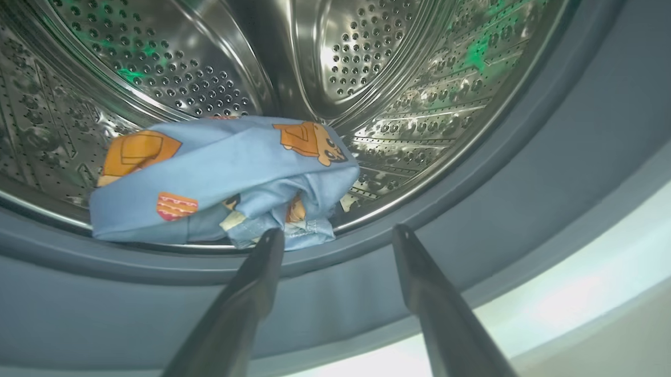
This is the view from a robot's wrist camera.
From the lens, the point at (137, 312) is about 0.143 m away.
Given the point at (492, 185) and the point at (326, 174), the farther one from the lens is the point at (326, 174).
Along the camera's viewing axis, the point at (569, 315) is 0.161 m out.
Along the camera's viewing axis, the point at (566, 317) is 0.162 m out.
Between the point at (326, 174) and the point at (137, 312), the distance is 0.127 m.
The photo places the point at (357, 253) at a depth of 0.181 m.
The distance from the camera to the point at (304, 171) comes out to 0.168 m.
